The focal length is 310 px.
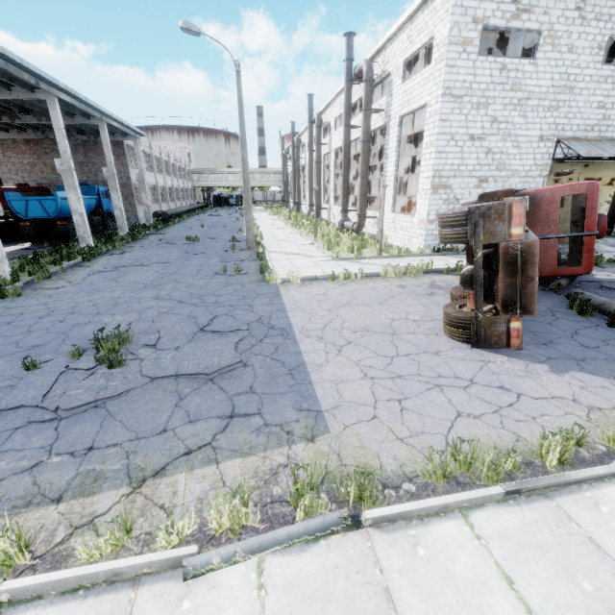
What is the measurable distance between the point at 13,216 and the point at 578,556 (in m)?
33.2

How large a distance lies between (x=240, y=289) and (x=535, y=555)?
9125mm

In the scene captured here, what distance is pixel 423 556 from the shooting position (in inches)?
106

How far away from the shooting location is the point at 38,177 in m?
27.8

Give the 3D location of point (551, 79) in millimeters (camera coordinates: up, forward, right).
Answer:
(10396, 14008, 11097)

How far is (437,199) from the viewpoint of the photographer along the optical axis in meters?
14.9

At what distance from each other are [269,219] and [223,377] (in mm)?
34730

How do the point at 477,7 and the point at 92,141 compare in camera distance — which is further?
the point at 92,141

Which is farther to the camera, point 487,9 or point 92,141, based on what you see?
point 92,141

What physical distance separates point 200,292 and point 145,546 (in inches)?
314

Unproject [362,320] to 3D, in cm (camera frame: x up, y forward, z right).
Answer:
(-33, 771, 139)

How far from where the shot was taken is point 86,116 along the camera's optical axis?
20312 millimetres

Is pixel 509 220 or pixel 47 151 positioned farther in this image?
pixel 47 151

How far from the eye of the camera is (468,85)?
13438 millimetres

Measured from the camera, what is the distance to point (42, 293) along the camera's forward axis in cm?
1012

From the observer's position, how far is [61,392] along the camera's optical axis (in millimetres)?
4957

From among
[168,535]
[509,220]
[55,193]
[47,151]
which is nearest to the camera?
[168,535]

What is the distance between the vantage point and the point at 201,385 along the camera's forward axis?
16.9ft

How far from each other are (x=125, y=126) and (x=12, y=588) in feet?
96.5

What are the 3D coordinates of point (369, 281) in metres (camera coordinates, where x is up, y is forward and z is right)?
(0.96, 11.12, 2.24)

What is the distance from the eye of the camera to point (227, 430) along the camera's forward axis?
165 inches

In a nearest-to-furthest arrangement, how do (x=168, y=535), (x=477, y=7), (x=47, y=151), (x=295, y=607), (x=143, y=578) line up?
1. (x=295, y=607)
2. (x=143, y=578)
3. (x=168, y=535)
4. (x=477, y=7)
5. (x=47, y=151)

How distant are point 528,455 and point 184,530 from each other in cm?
391
